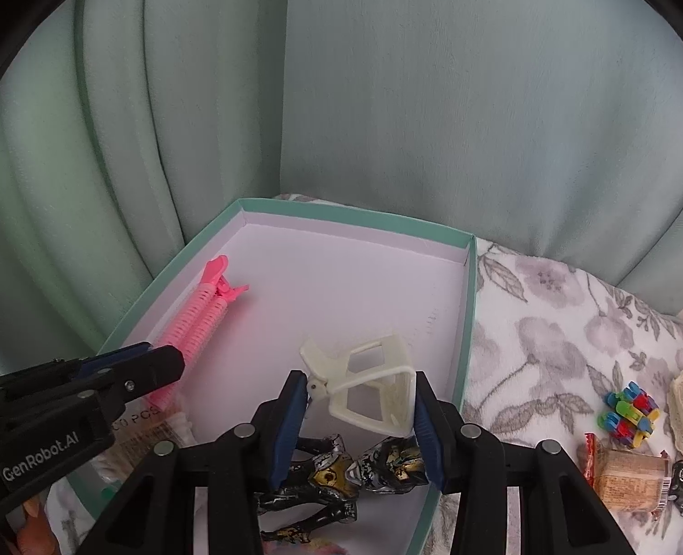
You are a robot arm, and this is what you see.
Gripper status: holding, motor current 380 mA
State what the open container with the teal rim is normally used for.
It is normally used for holding or storing items.
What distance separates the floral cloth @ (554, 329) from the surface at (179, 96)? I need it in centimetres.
32.8
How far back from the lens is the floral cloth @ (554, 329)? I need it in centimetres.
16.4
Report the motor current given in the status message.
380 mA
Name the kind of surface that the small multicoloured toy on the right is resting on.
A white cloth with a floral pattern
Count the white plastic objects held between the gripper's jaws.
One
